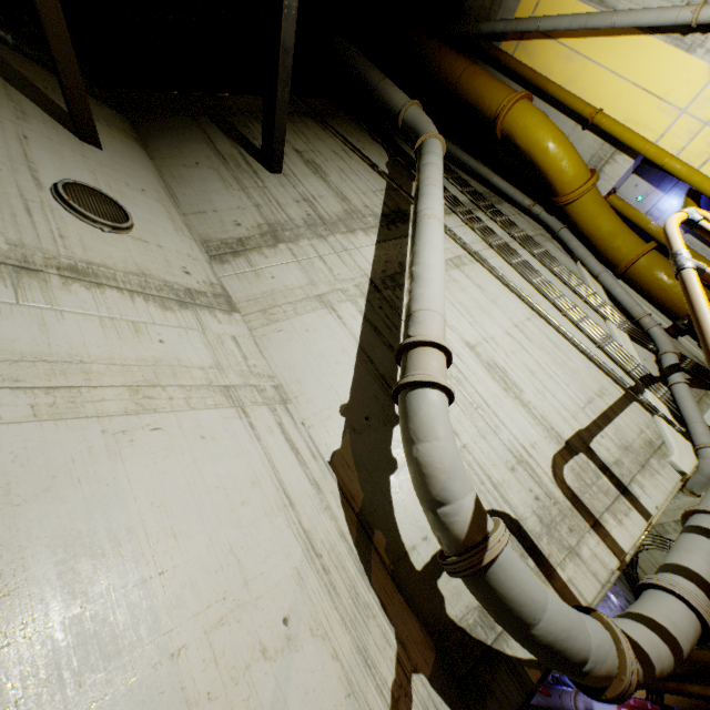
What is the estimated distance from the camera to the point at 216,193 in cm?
649

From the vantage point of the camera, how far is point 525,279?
7465 millimetres

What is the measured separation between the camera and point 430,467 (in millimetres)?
3115

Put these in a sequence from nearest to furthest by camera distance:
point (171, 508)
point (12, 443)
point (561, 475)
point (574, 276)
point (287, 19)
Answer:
point (12, 443), point (171, 508), point (561, 475), point (287, 19), point (574, 276)

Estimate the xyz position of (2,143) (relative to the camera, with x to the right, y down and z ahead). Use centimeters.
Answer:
(-392, -235, 395)

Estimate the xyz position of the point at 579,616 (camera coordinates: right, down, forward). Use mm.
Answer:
(1896, 2205, 2996)

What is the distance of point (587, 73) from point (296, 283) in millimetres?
7877

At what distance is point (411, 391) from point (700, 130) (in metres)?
7.92

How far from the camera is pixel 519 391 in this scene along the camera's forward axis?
5.55 meters

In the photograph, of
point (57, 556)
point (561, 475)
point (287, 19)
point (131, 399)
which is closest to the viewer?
point (57, 556)

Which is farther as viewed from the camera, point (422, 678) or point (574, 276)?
point (574, 276)

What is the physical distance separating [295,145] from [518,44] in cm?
584

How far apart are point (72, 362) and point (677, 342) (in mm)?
10234

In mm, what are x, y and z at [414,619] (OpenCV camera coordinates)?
(568, 2533, 3398)

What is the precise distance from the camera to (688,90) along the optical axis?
6496 millimetres

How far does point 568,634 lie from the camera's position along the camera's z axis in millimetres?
2797

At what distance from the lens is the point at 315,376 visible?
4746 millimetres

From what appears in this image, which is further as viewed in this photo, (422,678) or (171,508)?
(422,678)

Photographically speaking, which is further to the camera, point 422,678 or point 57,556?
point 422,678

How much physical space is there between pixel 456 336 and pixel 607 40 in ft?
23.1

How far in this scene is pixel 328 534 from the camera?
3383 mm

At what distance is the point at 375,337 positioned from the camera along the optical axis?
17.8 feet

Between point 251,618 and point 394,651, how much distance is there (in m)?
1.40
